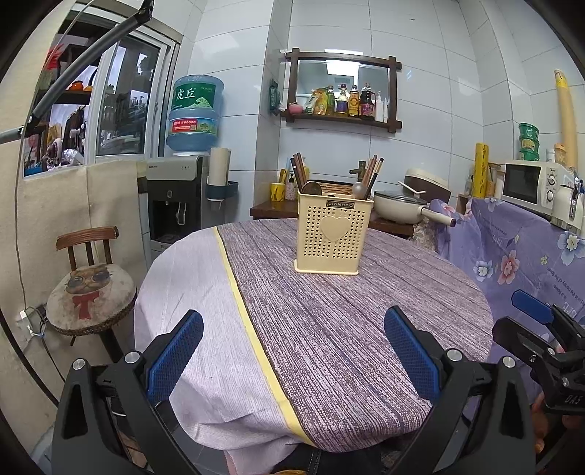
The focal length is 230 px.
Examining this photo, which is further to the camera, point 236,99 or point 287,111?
point 287,111

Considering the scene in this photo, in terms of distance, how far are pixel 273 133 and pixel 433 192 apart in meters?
0.990

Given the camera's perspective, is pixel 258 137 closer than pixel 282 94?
Yes

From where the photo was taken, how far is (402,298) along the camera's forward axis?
1.194ft

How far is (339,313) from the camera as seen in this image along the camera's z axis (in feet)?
1.052

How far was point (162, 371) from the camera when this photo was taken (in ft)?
0.204

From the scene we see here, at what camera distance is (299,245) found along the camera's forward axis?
0.426 m

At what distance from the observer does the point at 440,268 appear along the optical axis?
1.649ft

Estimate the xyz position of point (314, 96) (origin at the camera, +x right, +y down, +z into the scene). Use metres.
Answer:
(0.130, -0.919, 1.164)

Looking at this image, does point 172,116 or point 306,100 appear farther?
point 306,100

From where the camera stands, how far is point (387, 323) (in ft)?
0.334

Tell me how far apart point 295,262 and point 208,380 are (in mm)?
310

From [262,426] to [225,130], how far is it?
120.0 centimetres

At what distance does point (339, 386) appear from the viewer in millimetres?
194

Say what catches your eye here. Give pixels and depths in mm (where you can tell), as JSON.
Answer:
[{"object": "pan", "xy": [402, 212], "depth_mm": 923}, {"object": "round table", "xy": [365, 321], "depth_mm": 302}, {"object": "water dispenser", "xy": [179, 197]}, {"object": "wooden chair", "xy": [89, 292]}, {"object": "cream perforated utensil holder", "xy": [333, 237], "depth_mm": 418}, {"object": "floral cloth", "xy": [519, 255]}]

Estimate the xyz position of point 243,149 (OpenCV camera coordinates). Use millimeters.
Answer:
(-249, -483, 1038)

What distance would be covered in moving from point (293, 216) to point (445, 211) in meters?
0.729

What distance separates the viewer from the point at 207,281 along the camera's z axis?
0.373 meters
